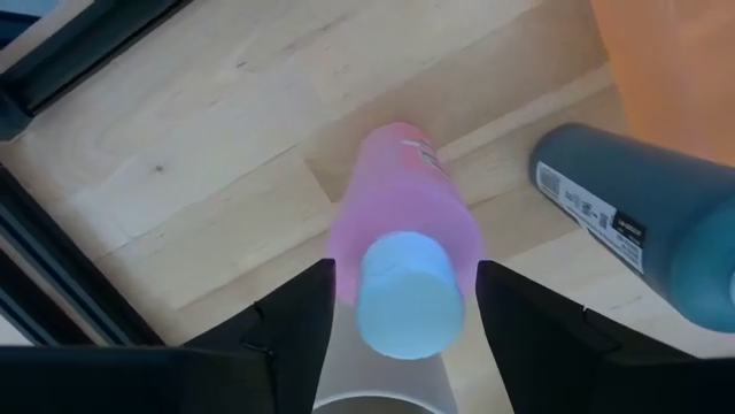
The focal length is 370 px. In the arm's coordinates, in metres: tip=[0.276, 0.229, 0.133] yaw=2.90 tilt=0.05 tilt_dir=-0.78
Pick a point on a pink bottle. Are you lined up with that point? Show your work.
Pink bottle: at (407, 248)
Spot straight below the gripper: (405, 275)
Error right in the image ≈ 0.000 m
Error up in the image ≈ 0.014 m
Image right, in the arm's axes = (cos(yaw), sin(yaw)) = (cos(2.90), sin(2.90)) = (-0.971, 0.239)
Image up, in the arm's axes = (-sin(yaw), cos(yaw)) = (-0.239, -0.971)
Move = error right · image right + error up · image up = 0.000 · (-0.971, 0.239) + 0.014 · (-0.239, -0.971) = (-0.003, -0.014) m
Goal = tip + move = (0.276, 0.229) + (-0.003, -0.014) = (0.273, 0.215) m
Length of the move = √((-0.003)² + (-0.014)²) = 0.014 m
Lined up (within 0.02 m)? 0.014 < 0.02, so yes
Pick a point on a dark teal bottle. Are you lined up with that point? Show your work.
Dark teal bottle: at (649, 196)
Spot straight below the gripper: (405, 275)
Error right in the image ≈ 0.089 m
Error up in the image ≈ 0.016 m
Image right, in the arm's axes = (cos(yaw), sin(yaw)) = (cos(2.90), sin(2.90)) = (-0.971, 0.239)
Image up, in the arm's axes = (-sin(yaw), cos(yaw)) = (-0.239, -0.971)
Move = error right · image right + error up · image up = 0.089 · (-0.971, 0.239) + 0.016 · (-0.239, -0.971) = (-0.090, 0.006) m
Goal = tip + move = (0.276, 0.229) + (-0.090, 0.006) = (0.186, 0.235) m
Length of the move = √((-0.090)² + 0.006²) = 0.090 m
Lined up (within 0.02 m)? 0.090 ≥ 0.02, so no
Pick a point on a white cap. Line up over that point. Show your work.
White cap: at (409, 294)
Spot straight below the gripper: (405, 275)
Error right in the image ≈ -0.001 m
Error up in the image ≈ 0.007 m (as if seen from straight overhead; perspective puts the point's pixel below the landing spot)
Image right, in the arm's axes = (cos(yaw), sin(yaw)) = (cos(2.90), sin(2.90)) = (-0.971, 0.239)
Image up, in the arm's axes = (-sin(yaw), cos(yaw)) = (-0.239, -0.971)
Move = error right · image right + error up · image up = -0.001 · (-0.971, 0.239) + 0.007 · (-0.239, -0.971) = (-0.001, -0.007) m
Goal = tip + move = (0.276, 0.229) + (-0.001, -0.007) = (0.275, 0.222) m
Length of the move = √((-0.001)² + (-0.007)²) = 0.007 m
Lined up before the move (within 0.02 m)? 0.007 < 0.02, so yes
